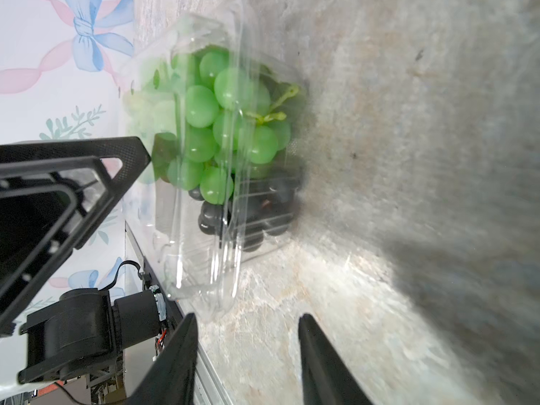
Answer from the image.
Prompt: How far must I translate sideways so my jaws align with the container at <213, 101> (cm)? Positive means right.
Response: -2.3

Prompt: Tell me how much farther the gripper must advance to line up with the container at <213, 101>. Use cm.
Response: 6.1

